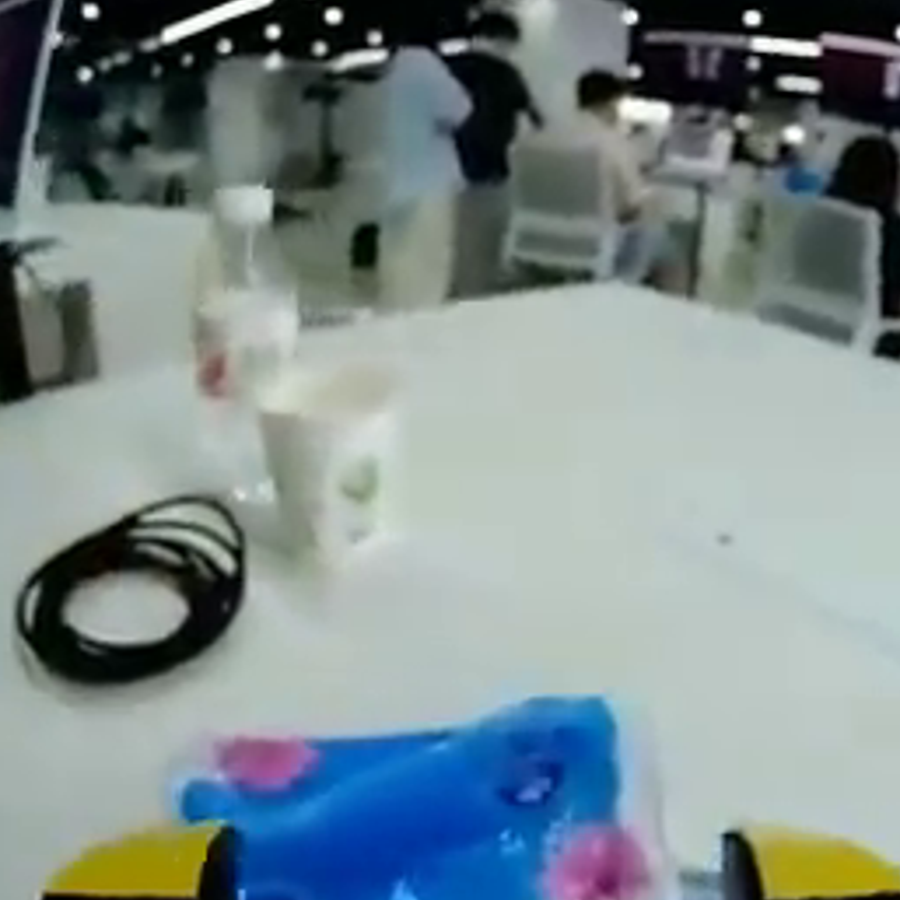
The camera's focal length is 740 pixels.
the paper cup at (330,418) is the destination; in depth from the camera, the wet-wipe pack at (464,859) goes farther
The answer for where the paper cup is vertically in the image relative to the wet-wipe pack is up.
